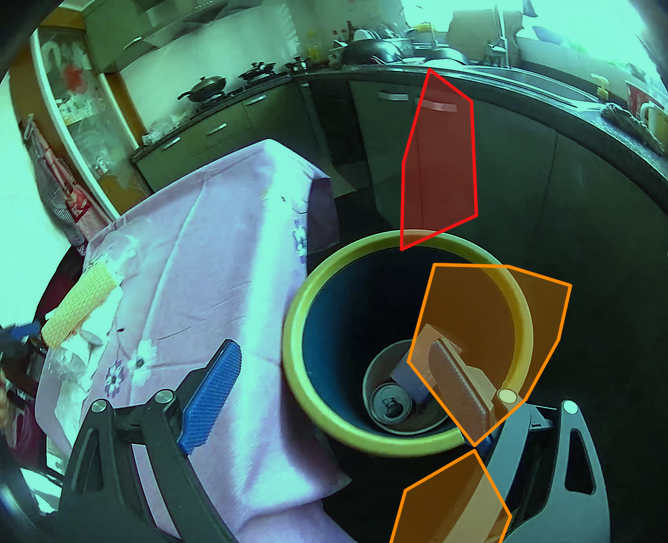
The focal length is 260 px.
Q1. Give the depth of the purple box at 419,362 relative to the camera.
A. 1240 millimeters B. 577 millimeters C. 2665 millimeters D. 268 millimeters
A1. D. 268 millimeters

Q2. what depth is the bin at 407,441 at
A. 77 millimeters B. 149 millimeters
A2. B. 149 millimeters

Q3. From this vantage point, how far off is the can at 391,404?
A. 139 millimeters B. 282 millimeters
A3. B. 282 millimeters

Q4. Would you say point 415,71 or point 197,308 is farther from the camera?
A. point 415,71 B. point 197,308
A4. A. point 415,71

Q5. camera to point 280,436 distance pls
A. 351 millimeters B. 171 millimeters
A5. B. 171 millimeters

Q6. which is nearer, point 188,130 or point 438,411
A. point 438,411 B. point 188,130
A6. A. point 438,411

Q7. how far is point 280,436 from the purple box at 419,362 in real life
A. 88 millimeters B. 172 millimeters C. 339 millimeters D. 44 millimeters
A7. B. 172 millimeters

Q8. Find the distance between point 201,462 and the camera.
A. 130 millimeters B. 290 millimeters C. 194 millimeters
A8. A. 130 millimeters

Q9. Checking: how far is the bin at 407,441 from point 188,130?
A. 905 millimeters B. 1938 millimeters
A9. B. 1938 millimeters

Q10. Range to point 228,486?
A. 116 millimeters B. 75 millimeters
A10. A. 116 millimeters

